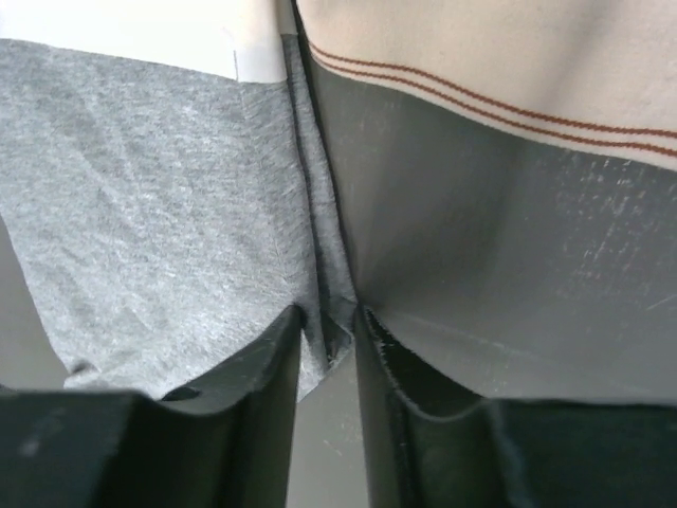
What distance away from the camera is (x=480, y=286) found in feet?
0.42

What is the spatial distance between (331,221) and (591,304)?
0.08 m

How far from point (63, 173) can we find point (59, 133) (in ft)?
0.06

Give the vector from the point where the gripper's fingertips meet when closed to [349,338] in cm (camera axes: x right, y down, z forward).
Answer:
(0.8, 1.0, 0.8)

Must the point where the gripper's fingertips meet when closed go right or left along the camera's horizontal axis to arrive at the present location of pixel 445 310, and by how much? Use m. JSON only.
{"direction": "right", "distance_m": 0.039}

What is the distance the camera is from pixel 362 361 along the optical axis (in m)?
0.13

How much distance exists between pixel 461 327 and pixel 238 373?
8.0 centimetres

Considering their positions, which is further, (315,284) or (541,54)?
(315,284)

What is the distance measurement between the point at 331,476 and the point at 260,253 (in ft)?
0.41

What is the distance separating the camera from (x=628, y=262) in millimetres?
110

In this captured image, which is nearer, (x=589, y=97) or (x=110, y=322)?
(x=589, y=97)

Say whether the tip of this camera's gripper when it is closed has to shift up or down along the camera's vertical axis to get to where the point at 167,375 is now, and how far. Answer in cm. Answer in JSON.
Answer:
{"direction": "down", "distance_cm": 4.0}

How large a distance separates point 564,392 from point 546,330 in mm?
25

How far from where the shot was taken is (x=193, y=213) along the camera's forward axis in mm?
155

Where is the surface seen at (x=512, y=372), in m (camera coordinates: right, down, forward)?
(0.059, 0.038, 0.139)

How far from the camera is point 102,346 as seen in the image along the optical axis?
21.6 centimetres

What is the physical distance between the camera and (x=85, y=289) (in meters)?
0.20

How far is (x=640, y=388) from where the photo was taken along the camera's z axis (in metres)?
0.12

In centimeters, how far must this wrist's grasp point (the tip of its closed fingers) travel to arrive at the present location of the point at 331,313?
0.5

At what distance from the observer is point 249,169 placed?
135 mm

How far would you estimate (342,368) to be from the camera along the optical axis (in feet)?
0.55

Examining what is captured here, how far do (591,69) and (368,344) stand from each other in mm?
81

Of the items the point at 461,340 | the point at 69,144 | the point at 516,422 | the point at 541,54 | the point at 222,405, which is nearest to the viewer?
the point at 516,422

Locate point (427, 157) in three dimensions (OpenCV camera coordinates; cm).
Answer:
(2.5, -2.8, 11.5)

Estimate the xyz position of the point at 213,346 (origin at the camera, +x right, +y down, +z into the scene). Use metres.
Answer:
(-0.057, 0.041, 0.189)

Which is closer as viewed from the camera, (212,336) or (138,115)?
(138,115)

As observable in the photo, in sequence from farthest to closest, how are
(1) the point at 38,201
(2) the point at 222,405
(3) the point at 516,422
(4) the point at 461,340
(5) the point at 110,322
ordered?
(5) the point at 110,322 > (1) the point at 38,201 > (4) the point at 461,340 > (2) the point at 222,405 > (3) the point at 516,422
